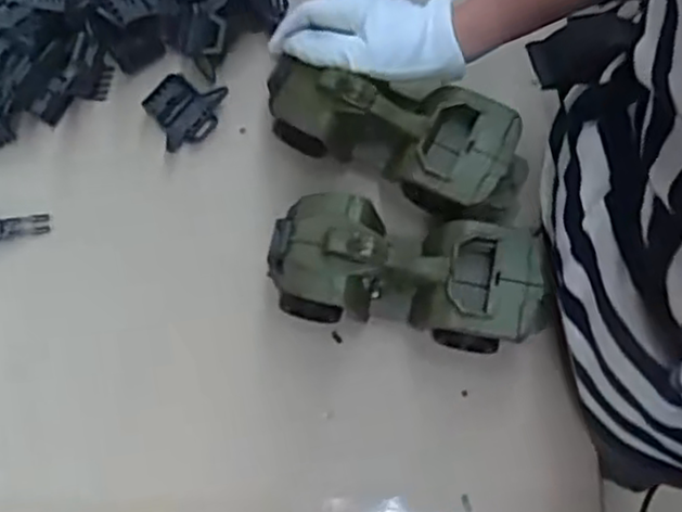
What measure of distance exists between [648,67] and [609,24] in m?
0.052

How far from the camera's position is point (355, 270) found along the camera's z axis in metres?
0.514

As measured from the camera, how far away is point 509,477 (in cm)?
54.1

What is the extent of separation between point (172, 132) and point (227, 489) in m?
0.275

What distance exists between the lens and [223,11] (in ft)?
1.964

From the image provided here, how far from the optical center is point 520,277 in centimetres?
51.6

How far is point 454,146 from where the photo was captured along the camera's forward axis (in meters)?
0.554

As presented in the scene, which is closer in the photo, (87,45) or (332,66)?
(332,66)

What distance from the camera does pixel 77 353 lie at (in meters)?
0.602

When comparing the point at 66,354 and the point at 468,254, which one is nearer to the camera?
the point at 468,254

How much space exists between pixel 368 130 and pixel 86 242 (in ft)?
0.760

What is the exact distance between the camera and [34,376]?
1.956ft

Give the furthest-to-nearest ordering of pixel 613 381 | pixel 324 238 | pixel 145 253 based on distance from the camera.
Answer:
pixel 145 253 > pixel 324 238 > pixel 613 381

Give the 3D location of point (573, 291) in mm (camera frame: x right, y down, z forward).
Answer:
(139, 21, 465)

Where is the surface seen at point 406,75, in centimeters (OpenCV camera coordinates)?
(4.5, -12.6, 54.1)

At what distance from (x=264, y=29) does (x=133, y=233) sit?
20.1 centimetres

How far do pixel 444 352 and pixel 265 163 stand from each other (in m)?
0.202

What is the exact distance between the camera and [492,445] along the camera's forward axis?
549 millimetres

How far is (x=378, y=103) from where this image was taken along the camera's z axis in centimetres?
54.6

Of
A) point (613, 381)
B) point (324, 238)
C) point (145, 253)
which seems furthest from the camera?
point (145, 253)

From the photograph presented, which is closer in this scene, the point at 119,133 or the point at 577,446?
the point at 577,446

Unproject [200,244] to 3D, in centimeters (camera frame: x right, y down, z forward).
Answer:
(-10.9, -0.9, 59.4)

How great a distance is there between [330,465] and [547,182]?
24.6 cm
